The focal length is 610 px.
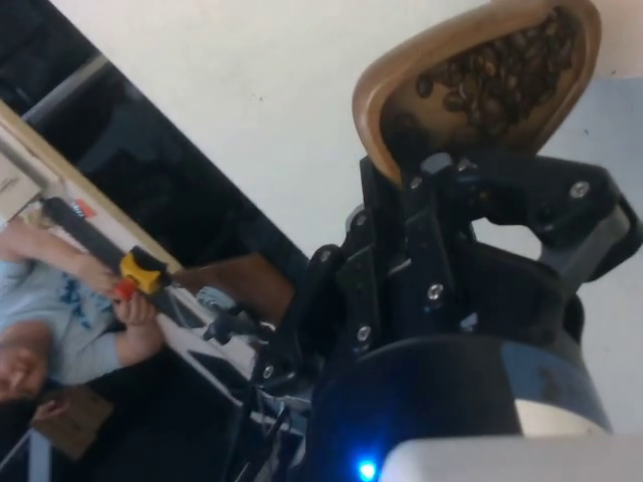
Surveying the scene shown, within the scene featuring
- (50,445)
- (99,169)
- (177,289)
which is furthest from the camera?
(50,445)

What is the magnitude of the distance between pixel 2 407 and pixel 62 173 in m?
0.697

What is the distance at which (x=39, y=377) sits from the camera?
1.629 m

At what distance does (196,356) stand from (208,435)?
129.2cm

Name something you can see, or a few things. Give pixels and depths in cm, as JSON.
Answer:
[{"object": "cup", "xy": [472, 85], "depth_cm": 23.0}]

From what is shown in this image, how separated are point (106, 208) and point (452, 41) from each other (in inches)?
44.27

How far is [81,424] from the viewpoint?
3126 millimetres

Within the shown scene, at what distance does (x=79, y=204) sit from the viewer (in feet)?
4.162

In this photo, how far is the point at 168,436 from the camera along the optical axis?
9.769ft

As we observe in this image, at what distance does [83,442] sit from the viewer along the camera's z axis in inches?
123.13

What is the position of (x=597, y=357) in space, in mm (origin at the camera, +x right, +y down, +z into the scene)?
(260, 101, 585)

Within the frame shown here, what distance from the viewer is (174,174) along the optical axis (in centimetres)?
159.1

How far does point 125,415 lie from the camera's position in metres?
3.174

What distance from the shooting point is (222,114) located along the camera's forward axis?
619mm

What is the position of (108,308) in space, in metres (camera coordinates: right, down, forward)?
(-0.663, 0.175, 1.890)

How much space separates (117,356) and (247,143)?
138.7 cm

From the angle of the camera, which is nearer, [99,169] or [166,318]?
[166,318]

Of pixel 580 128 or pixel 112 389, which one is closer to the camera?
pixel 580 128
